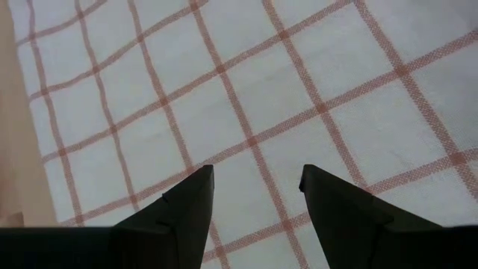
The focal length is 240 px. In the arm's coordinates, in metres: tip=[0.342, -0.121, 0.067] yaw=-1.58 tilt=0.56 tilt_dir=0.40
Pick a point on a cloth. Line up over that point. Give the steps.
Cloth: at (258, 88)
Going straight down, the gripper lands at: (276, 174)
Error right in the picture ≈ -0.013 m
Error up in the picture ≈ 0.068 m
Picture right, in the arm's axes = (cos(yaw), sin(yaw)) = (cos(-1.58), sin(-1.58)) = (-0.009, -1.000)
Picture up, in the arm's axes = (-sin(yaw), cos(yaw)) = (1.000, -0.009)
Move = error right × picture right + error up × picture up = -0.013 × (-0.009, -1.000) + 0.068 × (1.000, -0.009) = (0.068, 0.012) m
Goal = tip + move = (0.342, -0.121) + (0.068, 0.012) = (0.410, -0.109) m
Length of the move = √(0.068² + 0.012²) = 0.069 m
Lined up before the move (within 0.02 m)? 0.069 ≥ 0.02, so no
